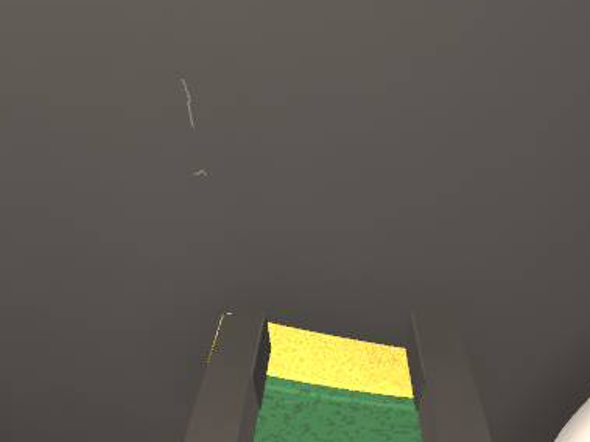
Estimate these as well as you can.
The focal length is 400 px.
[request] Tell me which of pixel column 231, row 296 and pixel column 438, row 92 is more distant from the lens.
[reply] pixel column 231, row 296
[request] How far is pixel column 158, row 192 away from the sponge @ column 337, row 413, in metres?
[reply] about 0.099 m
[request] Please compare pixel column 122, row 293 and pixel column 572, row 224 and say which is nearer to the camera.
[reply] pixel column 572, row 224
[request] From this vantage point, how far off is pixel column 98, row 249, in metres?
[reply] about 0.145 m
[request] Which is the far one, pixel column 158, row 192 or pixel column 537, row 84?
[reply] pixel column 158, row 192
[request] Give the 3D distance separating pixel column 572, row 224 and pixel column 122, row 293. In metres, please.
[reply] about 0.184 m
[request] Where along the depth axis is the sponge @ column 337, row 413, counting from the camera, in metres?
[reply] about 0.127 m
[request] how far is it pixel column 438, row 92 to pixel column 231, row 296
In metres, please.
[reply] about 0.104 m
